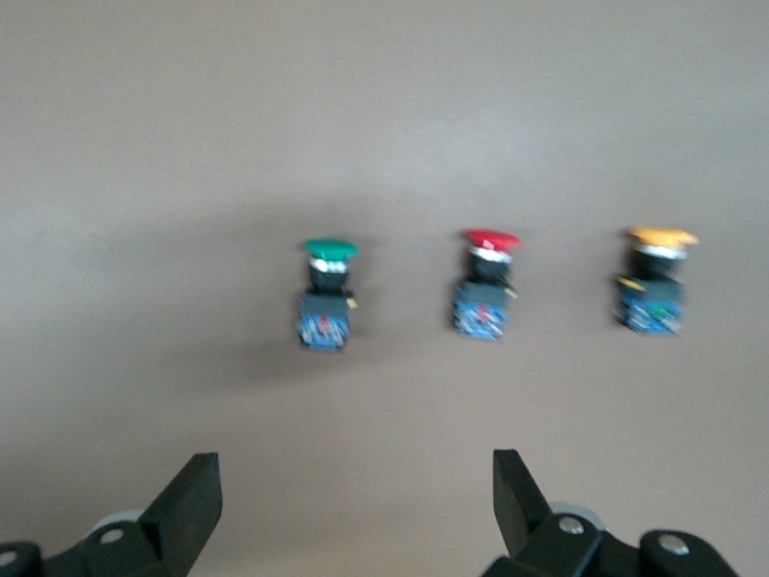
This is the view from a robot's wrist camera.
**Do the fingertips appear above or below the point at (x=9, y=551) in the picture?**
above

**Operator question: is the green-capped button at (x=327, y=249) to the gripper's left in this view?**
yep

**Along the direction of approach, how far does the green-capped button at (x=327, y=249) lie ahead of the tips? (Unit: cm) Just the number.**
17.5

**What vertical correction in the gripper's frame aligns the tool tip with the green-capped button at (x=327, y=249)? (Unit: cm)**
up by 6.9

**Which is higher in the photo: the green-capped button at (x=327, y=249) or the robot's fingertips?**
the green-capped button at (x=327, y=249)

